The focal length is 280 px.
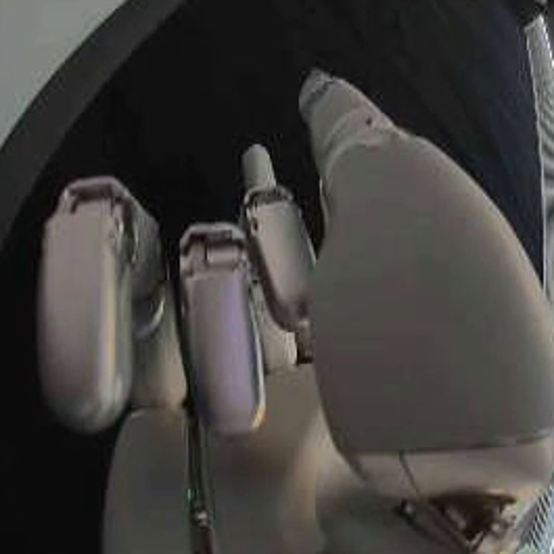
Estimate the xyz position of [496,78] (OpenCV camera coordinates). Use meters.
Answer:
(1.289, -0.907, 1.121)

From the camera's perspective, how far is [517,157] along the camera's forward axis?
1.173 metres

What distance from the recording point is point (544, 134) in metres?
1.309

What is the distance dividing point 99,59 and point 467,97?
1.392 meters

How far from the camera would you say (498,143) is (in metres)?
1.074

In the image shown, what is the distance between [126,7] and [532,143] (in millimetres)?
2258

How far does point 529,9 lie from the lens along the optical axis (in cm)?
132.1

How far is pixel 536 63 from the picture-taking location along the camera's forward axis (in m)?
1.381

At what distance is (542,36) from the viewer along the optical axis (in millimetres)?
1296

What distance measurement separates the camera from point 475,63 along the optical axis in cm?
103.2

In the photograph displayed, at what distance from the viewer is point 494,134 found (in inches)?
41.77

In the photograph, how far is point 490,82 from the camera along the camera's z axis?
108.4 cm

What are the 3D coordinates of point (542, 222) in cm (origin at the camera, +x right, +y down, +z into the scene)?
(173.6, -19.3, 128.9)

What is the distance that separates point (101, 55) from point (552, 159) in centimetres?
234.6

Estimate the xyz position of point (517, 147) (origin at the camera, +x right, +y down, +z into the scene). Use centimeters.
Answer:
(143.5, -56.7, 118.1)
